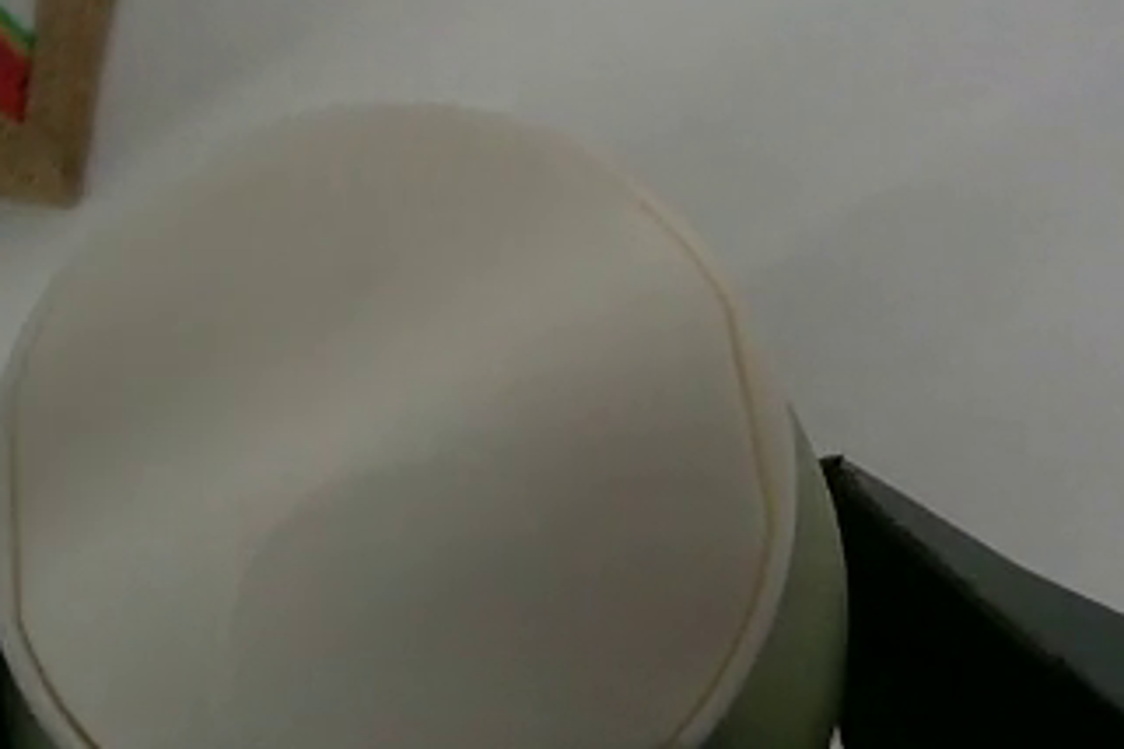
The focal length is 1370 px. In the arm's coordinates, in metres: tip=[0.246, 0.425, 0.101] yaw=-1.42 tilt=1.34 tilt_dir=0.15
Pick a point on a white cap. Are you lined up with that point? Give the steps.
White cap: pixel (393, 537)
Spot straight below the gripper: (463, 484)
Error right in the picture ≈ -0.004 m
Error up in the picture ≈ -0.024 m
Picture right, in the arm's axes = (cos(yaw), sin(yaw)) = (cos(-1.42), sin(-1.42)) = (0.150, -0.989)
Picture up, in the arm's axes = (-sin(yaw), cos(yaw)) = (0.989, 0.150)
Move = error right · picture right + error up · picture up = -0.004 · (0.150, -0.989) + (-0.024) · (0.989, 0.150) = (-0.024, 0.000) m
New position = tip + move = (0.246, 0.425) + (-0.024, 0.000) = (0.222, 0.425) m
Distance to move = √((-0.024)² + 0.000²) = 0.024 m
Lined up (within 0.02 m)? 0.024 ≥ 0.02, so no
